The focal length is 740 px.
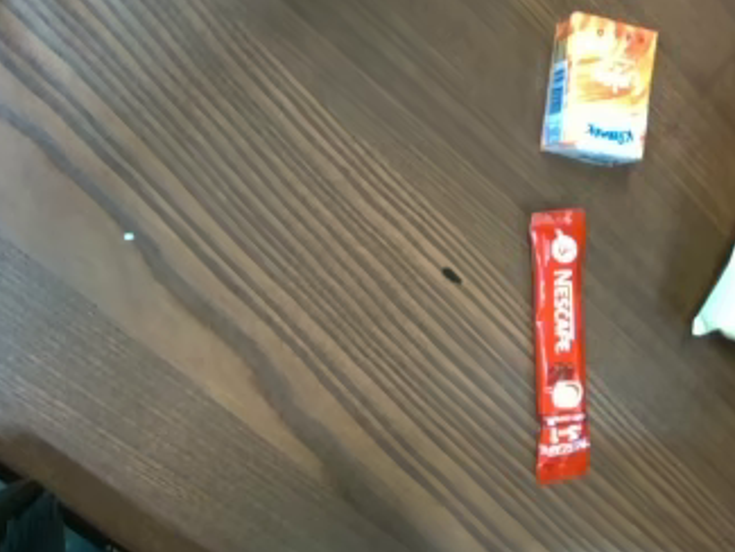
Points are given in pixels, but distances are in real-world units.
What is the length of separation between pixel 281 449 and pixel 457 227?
15.1cm

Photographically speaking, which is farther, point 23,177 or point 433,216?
point 433,216

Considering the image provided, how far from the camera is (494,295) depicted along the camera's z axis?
41.0cm

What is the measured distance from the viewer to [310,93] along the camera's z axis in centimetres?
38.2

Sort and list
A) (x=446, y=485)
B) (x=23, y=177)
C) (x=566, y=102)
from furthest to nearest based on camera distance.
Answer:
(x=446, y=485)
(x=566, y=102)
(x=23, y=177)

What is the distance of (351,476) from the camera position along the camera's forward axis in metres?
0.400

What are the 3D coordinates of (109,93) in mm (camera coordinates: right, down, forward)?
(-123, -88, 362)

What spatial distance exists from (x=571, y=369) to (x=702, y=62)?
205 millimetres

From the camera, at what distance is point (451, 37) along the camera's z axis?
39.5 cm

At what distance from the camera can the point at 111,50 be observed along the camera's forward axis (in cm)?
36.1

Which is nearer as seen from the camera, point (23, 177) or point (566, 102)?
point (23, 177)

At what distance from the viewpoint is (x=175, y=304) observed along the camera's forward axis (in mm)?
375

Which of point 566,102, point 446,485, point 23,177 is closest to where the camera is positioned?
point 23,177

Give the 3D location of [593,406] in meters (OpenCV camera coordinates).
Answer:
(0.135, 0.077, 0.427)

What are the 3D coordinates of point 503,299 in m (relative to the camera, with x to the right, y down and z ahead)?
(0.077, 0.013, 0.411)

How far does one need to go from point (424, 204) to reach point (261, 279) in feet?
0.312

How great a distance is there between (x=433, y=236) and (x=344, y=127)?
0.075m

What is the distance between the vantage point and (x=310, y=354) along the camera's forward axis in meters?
0.391

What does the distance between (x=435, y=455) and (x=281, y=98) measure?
0.688 feet

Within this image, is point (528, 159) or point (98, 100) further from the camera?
point (528, 159)

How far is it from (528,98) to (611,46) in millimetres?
53

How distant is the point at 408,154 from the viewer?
1.294 feet

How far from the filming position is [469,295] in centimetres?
40.7
